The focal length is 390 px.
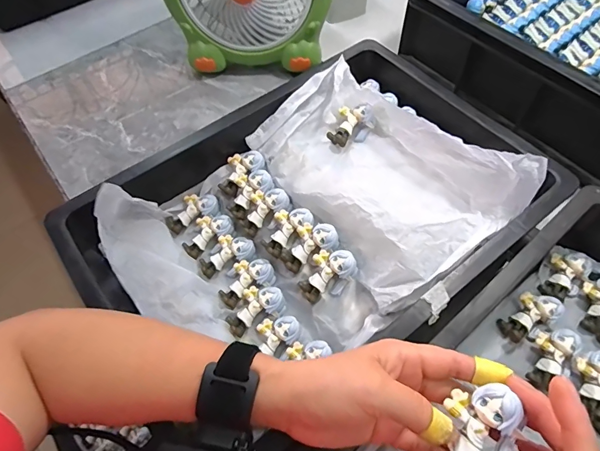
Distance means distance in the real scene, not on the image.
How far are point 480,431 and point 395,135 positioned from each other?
30.2 cm

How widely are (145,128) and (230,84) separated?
151mm

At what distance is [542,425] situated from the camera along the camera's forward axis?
0.224 meters

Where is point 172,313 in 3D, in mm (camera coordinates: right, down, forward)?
(-126, 87, 388)

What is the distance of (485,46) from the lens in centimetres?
48.7

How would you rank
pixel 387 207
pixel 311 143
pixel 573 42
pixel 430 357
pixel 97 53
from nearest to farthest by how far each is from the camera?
pixel 430 357 < pixel 387 207 < pixel 311 143 < pixel 573 42 < pixel 97 53

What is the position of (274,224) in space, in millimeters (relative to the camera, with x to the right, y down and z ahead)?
(-28, -1, 440)

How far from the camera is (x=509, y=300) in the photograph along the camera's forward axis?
0.413 metres

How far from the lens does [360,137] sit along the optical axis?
1.531ft

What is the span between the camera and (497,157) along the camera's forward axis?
36.1cm

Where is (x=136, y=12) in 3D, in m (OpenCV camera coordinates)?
(-0.364, -0.474, 0.873)

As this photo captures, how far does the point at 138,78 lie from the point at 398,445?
672 millimetres

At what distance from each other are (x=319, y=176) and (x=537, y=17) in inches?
17.71

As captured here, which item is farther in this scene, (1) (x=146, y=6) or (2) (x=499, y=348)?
(1) (x=146, y=6)

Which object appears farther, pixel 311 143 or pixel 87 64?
pixel 87 64

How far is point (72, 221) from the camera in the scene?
0.406 metres

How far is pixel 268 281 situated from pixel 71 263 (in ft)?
0.629

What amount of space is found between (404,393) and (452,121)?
1.184 ft

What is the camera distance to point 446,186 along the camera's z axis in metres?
0.415

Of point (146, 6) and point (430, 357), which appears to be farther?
point (146, 6)

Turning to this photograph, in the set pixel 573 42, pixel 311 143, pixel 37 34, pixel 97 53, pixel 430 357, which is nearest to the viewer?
pixel 430 357

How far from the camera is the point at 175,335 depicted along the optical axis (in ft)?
0.900

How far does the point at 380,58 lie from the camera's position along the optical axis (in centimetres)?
50.7
